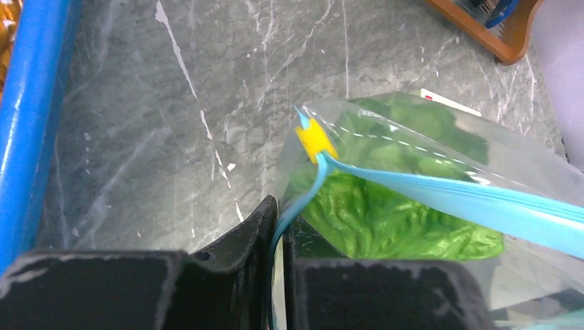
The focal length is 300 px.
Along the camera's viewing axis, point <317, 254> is 3.1 in out.
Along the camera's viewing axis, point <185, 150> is 11.3 in out.
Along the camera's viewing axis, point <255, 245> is 3.4 in out.
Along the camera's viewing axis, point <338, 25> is 14.4 in out.
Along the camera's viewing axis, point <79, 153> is 10.0 in out.
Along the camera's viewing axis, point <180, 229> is 11.1 in out.
